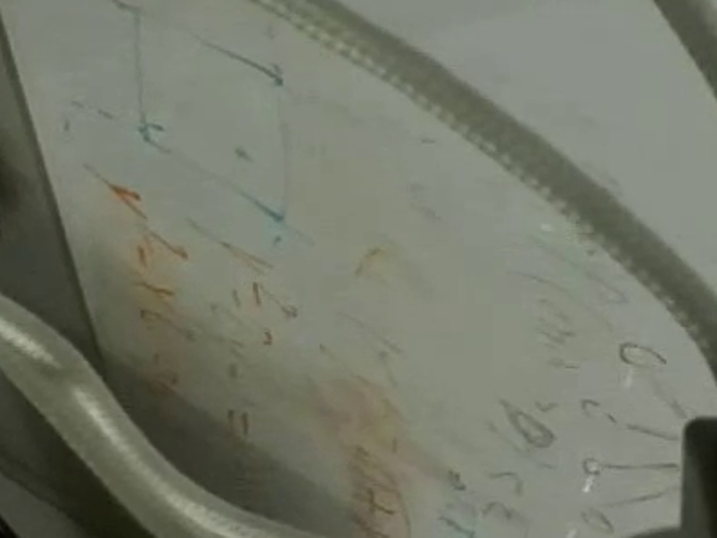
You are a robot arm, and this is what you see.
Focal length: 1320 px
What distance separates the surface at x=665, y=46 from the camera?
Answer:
44.4 centimetres, roughly.
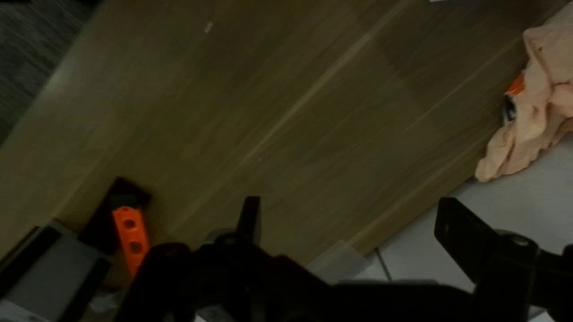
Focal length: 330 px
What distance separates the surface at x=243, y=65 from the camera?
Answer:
49.1 centimetres, roughly.
